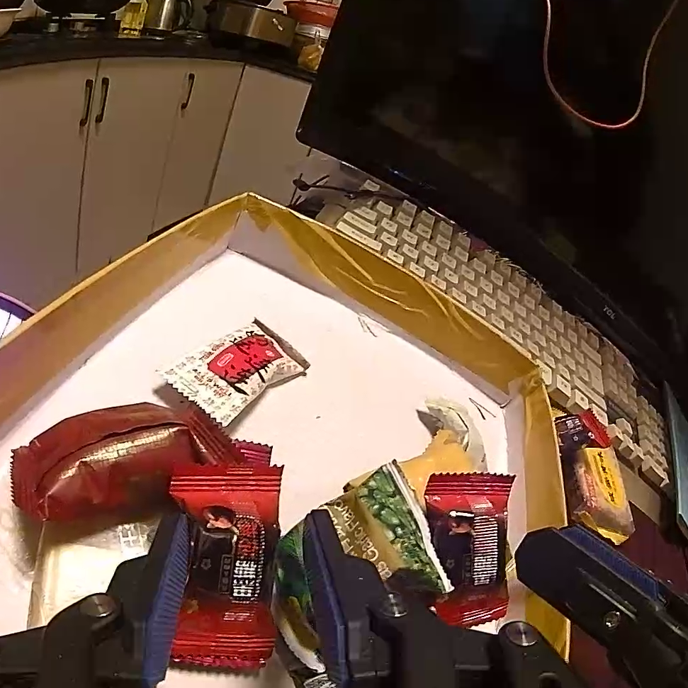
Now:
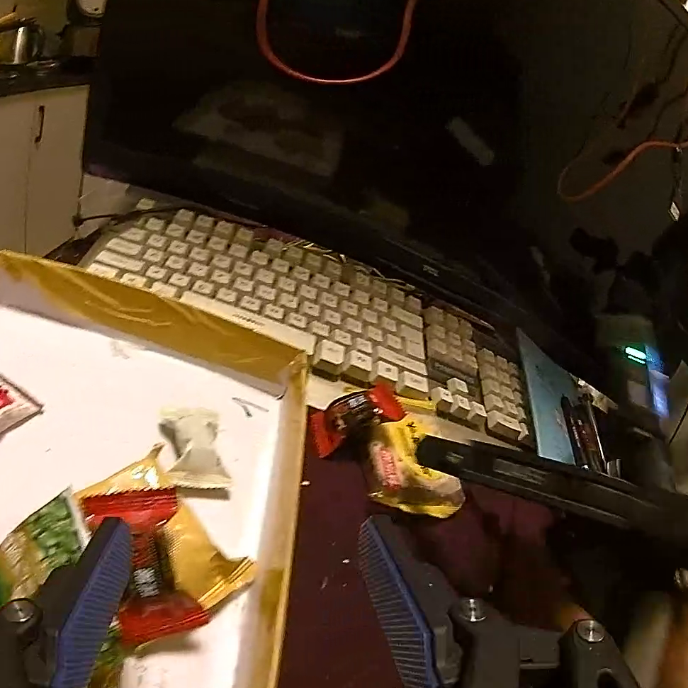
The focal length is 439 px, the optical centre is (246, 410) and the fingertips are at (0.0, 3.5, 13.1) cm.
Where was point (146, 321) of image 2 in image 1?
[397, 303]
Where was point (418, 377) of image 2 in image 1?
[601, 411]
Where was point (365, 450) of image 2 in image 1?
[571, 470]
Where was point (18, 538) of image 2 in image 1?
[339, 513]
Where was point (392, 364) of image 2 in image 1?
[584, 394]
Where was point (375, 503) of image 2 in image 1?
[581, 521]
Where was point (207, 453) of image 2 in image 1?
[478, 448]
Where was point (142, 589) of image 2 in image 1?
[477, 577]
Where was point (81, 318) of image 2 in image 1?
[327, 284]
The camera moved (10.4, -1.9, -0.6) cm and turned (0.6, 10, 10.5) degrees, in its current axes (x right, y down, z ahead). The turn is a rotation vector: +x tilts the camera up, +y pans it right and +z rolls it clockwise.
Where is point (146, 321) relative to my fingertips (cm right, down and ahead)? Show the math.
In image 1: (397, 303)
Lens distortion: too large to triangulate
Estimated depth: about 28.4 cm
Right of the camera: about -6.7 cm
Down from the camera: about -5.9 cm
From the fingertips = (right, down, depth) - fingertips = (-6.7, -5.9, 28.4) - (0.0, 3.5, 13.1) = (-6.7, -9.4, 15.3) cm
Between the fingers? no
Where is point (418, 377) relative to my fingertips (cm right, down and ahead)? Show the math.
In image 1: (601, 411)
Lens distortion: too large to triangulate
Estimated depth: about 33.2 cm
Right of the camera: about 13.8 cm
Down from the camera: about -2.6 cm
From the fingertips = (right, down, depth) - fingertips = (13.8, -2.6, 33.2) - (0.0, 3.5, 13.1) = (13.8, -6.1, 20.1) cm
Between the fingers? no
